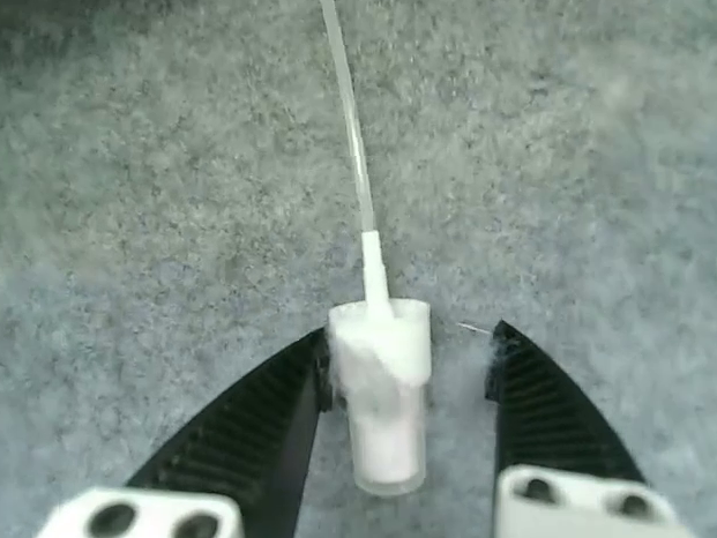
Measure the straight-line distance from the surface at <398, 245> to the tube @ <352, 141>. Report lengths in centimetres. They're about 2.8 centimetres apart.
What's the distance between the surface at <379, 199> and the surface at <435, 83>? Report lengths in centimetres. It comes to 3.1 centimetres.
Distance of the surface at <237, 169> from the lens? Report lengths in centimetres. 13.4 centimetres, roughly.
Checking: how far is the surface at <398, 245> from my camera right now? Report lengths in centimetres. I'd estimate 13.0 centimetres.
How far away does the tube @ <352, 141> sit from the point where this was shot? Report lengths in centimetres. Close to 13.0 centimetres.
